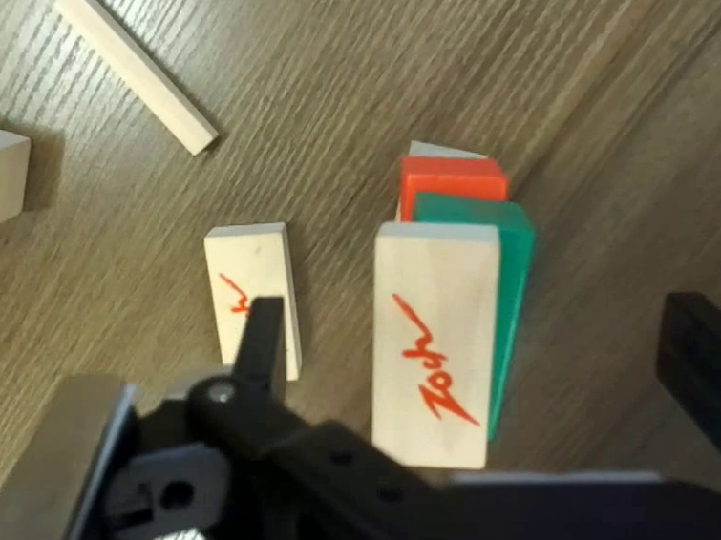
1. How long does the pale rectangular block located at column 435, row 259 measure from end to end?
0.065 meters
2. What's the grasp width for the pale rectangular block located at column 435, row 259?
0.030 meters
3. What distance is the pale rectangular block located at column 435, row 259 from the camera at?
0.170 meters
